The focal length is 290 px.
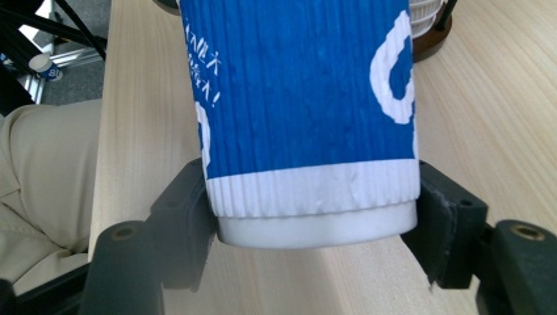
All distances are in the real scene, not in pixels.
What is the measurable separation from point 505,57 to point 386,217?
0.253m

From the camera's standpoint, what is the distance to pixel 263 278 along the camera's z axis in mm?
173

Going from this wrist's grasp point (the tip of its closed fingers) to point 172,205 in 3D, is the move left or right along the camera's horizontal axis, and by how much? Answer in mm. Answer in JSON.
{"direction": "left", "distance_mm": 35}

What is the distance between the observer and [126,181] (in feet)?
0.692

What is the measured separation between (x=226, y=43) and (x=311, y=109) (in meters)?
0.024

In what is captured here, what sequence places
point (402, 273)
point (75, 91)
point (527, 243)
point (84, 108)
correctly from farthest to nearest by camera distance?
point (75, 91) → point (84, 108) → point (402, 273) → point (527, 243)

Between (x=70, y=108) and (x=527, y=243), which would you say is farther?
(x=70, y=108)

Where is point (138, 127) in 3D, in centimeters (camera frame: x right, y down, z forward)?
(-11.5, -2.4, 23.4)

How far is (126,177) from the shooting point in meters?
0.212

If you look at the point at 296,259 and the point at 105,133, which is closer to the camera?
the point at 296,259

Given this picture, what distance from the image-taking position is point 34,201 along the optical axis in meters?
0.308

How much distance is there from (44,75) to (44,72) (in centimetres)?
1.3

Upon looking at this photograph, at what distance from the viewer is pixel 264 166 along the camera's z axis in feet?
0.212

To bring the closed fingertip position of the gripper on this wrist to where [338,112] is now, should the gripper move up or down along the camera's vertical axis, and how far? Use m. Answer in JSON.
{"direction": "up", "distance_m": 0.016}

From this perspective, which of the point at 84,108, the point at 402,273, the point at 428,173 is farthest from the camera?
the point at 84,108

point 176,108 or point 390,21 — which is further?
point 176,108

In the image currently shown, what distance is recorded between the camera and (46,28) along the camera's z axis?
1169mm

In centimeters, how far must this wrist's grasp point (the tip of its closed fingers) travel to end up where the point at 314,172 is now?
5.0

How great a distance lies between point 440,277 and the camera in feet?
0.237

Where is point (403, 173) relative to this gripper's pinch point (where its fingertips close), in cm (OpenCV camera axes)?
(2.2, -0.2, -4.4)

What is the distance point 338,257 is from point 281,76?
143mm

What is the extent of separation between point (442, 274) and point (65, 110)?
43.1 centimetres

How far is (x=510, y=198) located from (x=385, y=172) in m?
0.171

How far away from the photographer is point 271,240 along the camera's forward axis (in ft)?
0.215

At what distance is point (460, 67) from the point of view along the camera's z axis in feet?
0.766

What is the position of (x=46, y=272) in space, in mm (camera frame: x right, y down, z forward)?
(-231, 116, 283)

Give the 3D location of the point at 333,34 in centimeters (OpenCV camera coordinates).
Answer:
(1.2, -2.6, 6.0)
